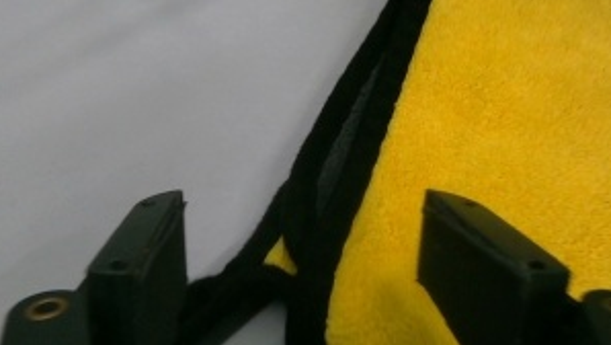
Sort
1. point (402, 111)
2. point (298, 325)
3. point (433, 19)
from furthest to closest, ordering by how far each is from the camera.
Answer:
point (433, 19) → point (402, 111) → point (298, 325)

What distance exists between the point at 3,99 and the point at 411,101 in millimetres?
157

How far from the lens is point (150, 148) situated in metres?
0.157

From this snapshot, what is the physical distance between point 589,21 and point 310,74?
0.422 ft

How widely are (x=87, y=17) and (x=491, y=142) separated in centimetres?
17.5

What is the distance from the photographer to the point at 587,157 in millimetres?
181

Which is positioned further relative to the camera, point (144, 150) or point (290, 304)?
point (144, 150)

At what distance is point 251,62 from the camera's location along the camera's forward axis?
19.0 cm

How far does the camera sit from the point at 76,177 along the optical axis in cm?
14.5

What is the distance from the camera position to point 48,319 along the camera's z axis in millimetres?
58

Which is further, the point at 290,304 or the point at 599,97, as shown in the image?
the point at 599,97

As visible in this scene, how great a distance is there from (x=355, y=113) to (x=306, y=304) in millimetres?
82

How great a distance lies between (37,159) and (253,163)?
76 mm

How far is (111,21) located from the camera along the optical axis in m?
0.190

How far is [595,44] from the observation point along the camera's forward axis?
0.692ft

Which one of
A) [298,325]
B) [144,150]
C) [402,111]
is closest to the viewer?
[298,325]

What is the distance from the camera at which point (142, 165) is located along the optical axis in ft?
0.500

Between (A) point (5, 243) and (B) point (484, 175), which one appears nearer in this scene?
(A) point (5, 243)

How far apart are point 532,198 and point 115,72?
0.540ft

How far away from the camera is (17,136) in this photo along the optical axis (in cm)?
15.0

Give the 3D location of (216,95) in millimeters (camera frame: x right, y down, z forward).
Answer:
(-36, -30, 176)

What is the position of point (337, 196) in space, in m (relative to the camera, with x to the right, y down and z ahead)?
(0.010, 0.008, 0.146)

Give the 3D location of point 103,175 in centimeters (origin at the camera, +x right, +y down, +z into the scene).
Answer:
(-7.0, 0.1, 14.8)
